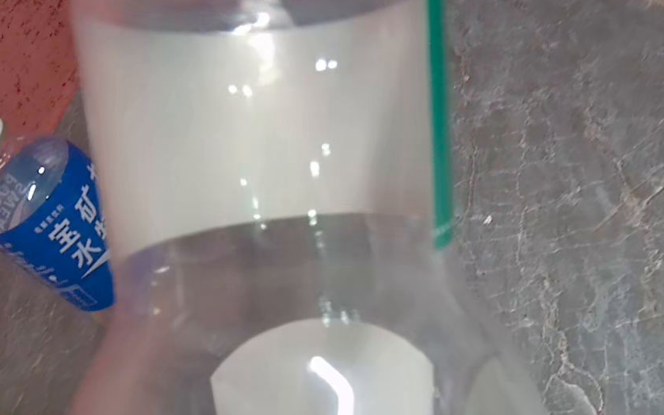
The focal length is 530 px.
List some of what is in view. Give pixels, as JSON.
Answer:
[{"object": "bottle", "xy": [265, 178]}]

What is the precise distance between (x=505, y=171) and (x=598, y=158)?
0.180ft

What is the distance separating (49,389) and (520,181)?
38.3 centimetres

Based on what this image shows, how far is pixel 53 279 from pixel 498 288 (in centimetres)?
24.5

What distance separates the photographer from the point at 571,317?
0.935 ft

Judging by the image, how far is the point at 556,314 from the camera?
11.38 inches

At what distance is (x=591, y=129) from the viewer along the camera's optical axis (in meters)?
0.353

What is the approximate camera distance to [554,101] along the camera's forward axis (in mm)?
380

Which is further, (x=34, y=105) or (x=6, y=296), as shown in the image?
(x=34, y=105)

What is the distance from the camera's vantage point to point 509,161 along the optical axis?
14.32 inches

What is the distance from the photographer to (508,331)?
0.294 meters

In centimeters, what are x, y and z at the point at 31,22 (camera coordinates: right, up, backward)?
(-38.1, 21.5, -70.3)

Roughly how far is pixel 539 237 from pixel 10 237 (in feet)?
0.937

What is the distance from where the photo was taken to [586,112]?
0.362 metres

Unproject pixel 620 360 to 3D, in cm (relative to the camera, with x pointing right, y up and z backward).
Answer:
(14.4, -7.2, -26.2)

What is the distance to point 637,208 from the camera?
0.308 meters
